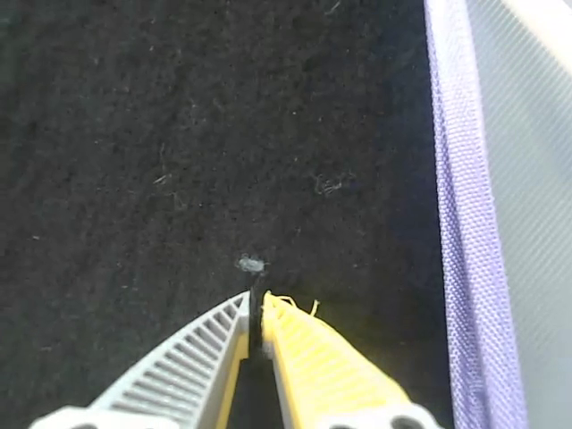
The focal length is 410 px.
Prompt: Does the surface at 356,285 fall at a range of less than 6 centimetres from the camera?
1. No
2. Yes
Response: 1

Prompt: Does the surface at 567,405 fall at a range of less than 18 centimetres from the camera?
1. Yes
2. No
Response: 1

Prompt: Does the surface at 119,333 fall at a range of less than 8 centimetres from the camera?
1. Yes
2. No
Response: 2

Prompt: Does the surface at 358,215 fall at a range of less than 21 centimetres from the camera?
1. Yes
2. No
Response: 1

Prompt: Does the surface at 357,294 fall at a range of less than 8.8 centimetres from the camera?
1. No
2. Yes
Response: 1

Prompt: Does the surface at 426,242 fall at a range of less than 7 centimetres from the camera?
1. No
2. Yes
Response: 1

